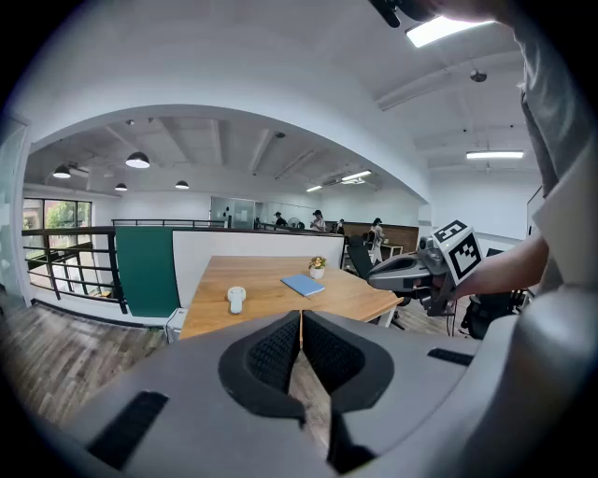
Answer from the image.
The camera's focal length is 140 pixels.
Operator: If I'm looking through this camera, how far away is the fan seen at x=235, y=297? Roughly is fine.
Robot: 0.5 m
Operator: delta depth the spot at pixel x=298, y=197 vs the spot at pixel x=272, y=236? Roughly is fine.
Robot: 5.6 m
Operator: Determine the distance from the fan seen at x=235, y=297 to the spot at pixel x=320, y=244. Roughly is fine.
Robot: 1.2 m
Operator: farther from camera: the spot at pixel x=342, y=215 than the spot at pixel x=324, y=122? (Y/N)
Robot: Y
